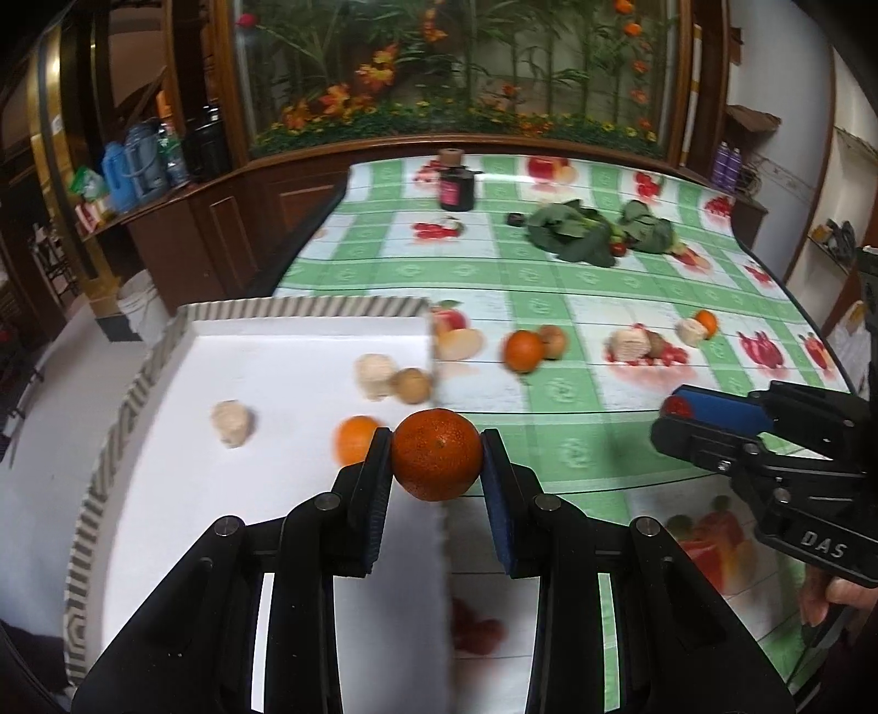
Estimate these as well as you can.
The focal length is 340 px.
Operator: is a 40 millimetres opening between the fingers too small for the brown fruit at (415,386)?
Robot: no
Operator: On the screen, to get to the brown fruit at (415,386), which vertical direction does the dark jar need to take?
Robot: down
Operator: In the image, should the pale block at (629,347) move up or down to reach the dark orange tangerine?
Robot: down
Operator: If the gripper picked up the dark orange tangerine, would it bring it closer to the camera or farther from the camera to place it at the pale block at (629,347)?
Robot: farther
Operator: To get the pale block at (629,347) over to the dark orange tangerine, would it have to go right or left in the image?
Robot: left
Operator: Would carrying the dark orange tangerine to the dark jar move it farther from the camera or closer to the camera?
Robot: farther
Operator: Horizontal direction for moving the pale block at (629,347) to the brown fruit at (415,386)? (left/right)
Robot: left
Operator: The pale block at (629,347) is the destination. Which way should the dark jar be pushed: left or right?
Robot: right
